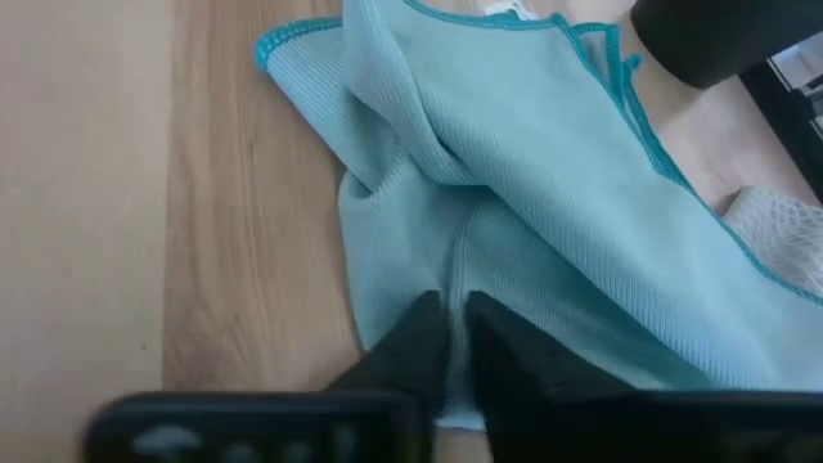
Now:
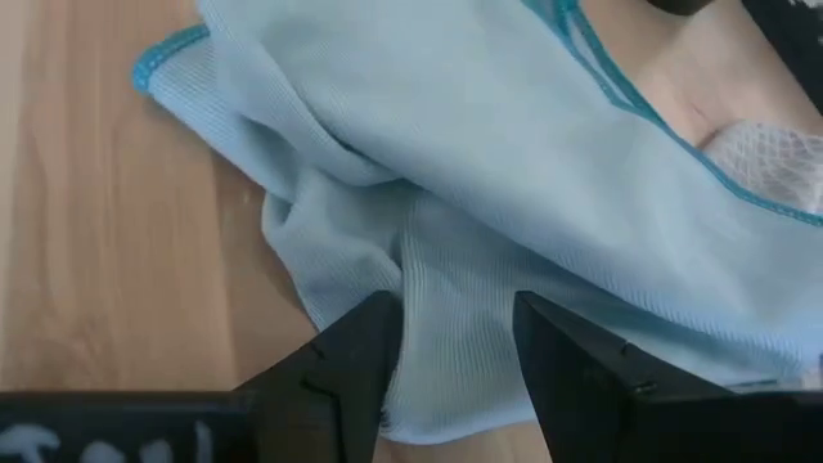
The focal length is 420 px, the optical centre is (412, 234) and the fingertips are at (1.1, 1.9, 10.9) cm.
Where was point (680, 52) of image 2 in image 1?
[698, 120]
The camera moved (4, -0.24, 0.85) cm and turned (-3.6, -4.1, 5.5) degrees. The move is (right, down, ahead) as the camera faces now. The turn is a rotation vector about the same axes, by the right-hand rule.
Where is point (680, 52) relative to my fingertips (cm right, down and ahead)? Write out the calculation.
Same point in image 1: (698, 120)
Lens distortion: small
Corrected for the turn = (698, 120) rotated by (3.6, 4.1, -5.5) degrees = (737, 53)
Shift in x = 737 - 680 = 57 px
Pixels from centre = 737 - 412 = 325 px
Depth = (focal length * move right - pixels from centre * move ahead) / shift = (420 * 4 - 325 * 0.85) / 57 = (1680 - 276.25) / 57 = 1403.75 / 57 = 24.6 cm
Right of the camera ≈ 15.9 cm
Down from the camera ≈ -10.8 cm
Offset = (right, down, depth) - fingertips = (15.9, -10.8, 24.6) - (1.1, 1.9, 10.9) = (14.8, -12.7, 13.7) cm
Between the fingers? no
